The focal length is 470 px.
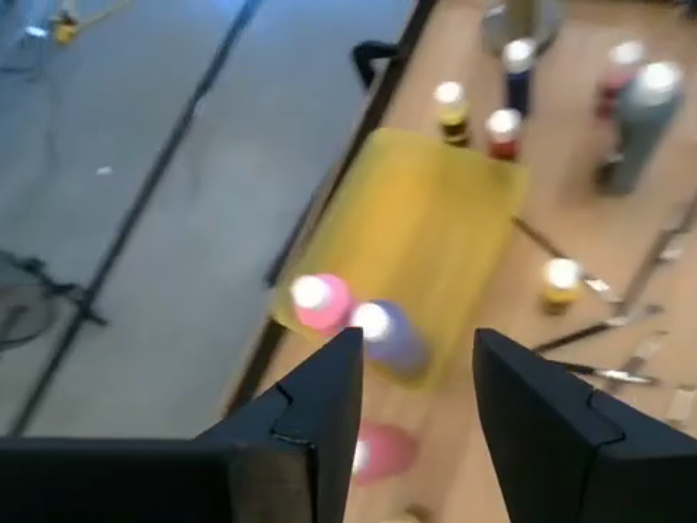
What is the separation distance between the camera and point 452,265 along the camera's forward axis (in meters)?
0.531

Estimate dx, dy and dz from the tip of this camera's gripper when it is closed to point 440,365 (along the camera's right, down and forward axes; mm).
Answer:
(72, 79, 335)

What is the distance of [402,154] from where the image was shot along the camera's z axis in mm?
572

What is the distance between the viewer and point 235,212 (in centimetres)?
172.4

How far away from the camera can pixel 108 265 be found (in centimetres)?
181.3

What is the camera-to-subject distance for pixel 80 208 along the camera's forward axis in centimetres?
196.4

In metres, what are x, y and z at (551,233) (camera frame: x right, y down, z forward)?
(0.224, -0.031, 0.509)

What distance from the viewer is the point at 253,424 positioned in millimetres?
63

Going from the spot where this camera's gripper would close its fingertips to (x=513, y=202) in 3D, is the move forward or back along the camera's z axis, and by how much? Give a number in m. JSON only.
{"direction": "forward", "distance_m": 0.364}

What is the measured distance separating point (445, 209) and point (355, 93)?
1336mm

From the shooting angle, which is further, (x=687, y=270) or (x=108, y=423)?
(x=108, y=423)

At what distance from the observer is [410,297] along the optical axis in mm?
533

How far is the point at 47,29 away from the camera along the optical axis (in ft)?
8.139

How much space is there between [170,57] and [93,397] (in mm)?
1470

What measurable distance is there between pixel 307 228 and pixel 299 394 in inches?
21.15

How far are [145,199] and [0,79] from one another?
4.330 feet

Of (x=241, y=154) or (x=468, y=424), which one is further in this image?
(x=241, y=154)

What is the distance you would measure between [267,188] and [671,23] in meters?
1.357

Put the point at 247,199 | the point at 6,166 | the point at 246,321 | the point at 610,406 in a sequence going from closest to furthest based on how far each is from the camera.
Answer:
the point at 610,406 < the point at 246,321 < the point at 247,199 < the point at 6,166

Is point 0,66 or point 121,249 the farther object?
point 0,66

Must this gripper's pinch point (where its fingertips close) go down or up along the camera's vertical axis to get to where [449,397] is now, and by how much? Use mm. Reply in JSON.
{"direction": "down", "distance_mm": 121}

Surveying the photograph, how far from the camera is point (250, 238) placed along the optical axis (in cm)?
166.5

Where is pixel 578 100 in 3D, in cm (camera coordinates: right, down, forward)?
(27.9, -19.5, 55.4)

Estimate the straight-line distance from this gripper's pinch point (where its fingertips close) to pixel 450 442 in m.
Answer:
0.402

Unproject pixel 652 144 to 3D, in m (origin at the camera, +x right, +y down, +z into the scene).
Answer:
(0.278, -0.107, 0.413)

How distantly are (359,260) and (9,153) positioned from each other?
233.6 centimetres

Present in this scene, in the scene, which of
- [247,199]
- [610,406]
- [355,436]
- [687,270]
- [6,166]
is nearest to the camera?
[610,406]
